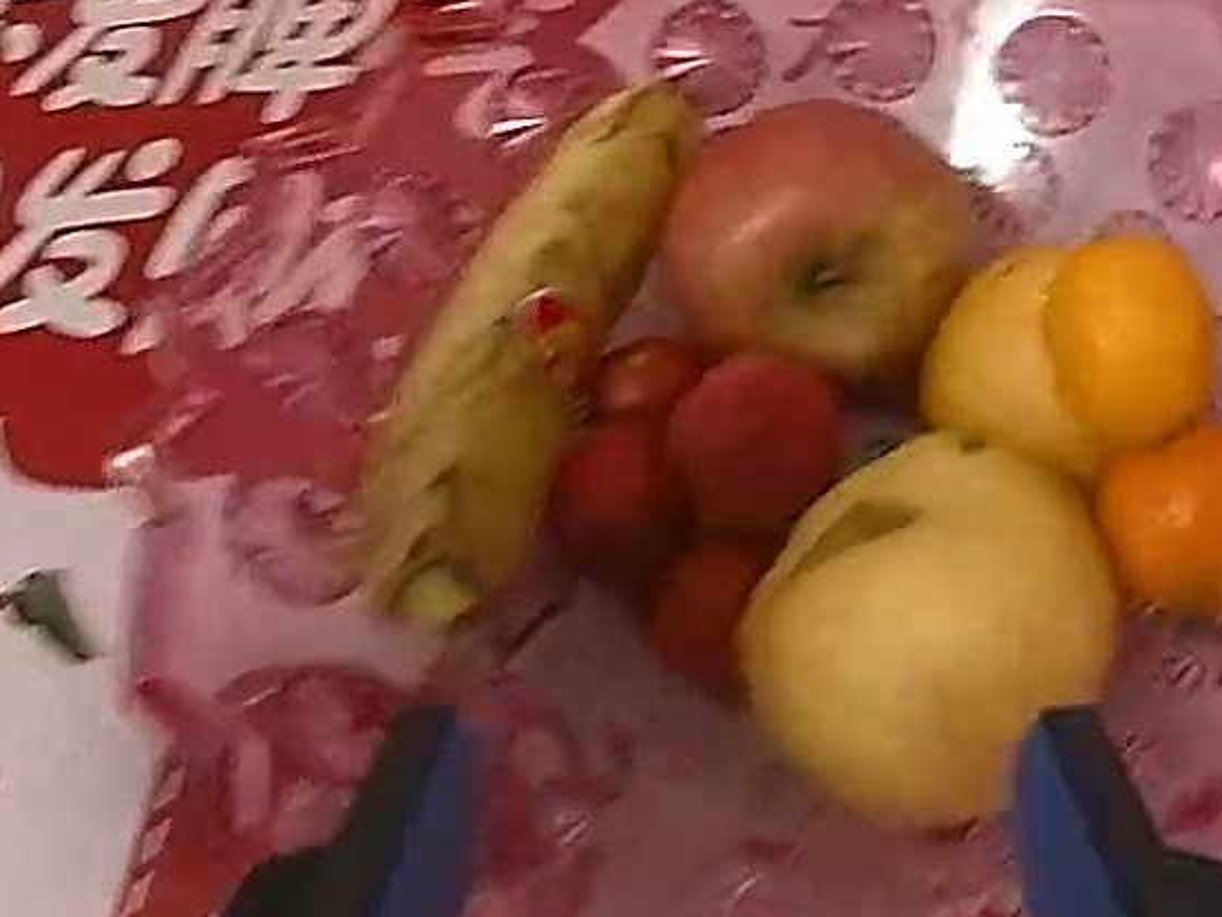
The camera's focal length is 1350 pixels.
Sliding the yellow apple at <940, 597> over to the banana would move it in the image in this vertical direction: up.
Which way the small red fruit at <756, 436> moves to reach the orange at <1198, 518>, left or right in the image: right.
Going from the small red fruit at <756, 436> to the yellow apple at <940, 597> in camera left/right, up/down and forward/back terms: 0.03 meters right, 0.02 meters down and 0.05 meters back.
The small red fruit at <756, 436>, compared to the banana, appears on the right side in the image.
